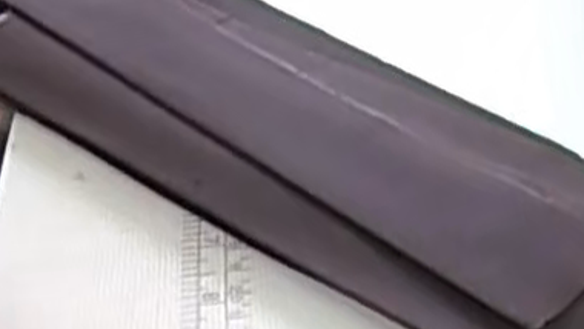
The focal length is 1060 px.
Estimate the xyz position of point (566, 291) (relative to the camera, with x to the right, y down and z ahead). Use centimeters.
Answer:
(8.1, 3.7, 31.0)

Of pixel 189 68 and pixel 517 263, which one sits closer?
pixel 517 263

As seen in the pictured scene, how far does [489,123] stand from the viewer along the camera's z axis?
0.386 m

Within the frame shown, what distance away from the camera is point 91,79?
402 mm

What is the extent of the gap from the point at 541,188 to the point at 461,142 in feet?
0.122

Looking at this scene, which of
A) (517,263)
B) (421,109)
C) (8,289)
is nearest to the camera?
(517,263)

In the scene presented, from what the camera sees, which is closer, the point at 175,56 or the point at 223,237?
the point at 223,237

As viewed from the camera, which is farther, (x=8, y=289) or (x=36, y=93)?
(x=36, y=93)

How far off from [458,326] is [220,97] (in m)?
0.134

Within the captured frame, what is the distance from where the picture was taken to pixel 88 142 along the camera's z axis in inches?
15.00

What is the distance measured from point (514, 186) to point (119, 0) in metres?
0.190

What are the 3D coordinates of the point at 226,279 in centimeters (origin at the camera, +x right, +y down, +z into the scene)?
(-2.1, 3.7, 34.3)

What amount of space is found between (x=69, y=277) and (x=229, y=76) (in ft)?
0.323

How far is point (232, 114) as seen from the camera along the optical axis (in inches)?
14.92

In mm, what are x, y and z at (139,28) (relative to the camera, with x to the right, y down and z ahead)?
(-61, -54, 426)

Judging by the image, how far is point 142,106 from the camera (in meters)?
0.387

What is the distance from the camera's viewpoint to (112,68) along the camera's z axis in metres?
0.409

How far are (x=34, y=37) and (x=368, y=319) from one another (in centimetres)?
19.4

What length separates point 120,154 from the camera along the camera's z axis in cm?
37.1

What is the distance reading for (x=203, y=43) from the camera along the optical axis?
0.421 metres

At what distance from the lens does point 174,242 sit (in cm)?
35.8

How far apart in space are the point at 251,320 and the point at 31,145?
11.8 cm

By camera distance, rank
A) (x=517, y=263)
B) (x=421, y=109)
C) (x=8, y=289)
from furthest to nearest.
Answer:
(x=421, y=109) → (x=8, y=289) → (x=517, y=263)
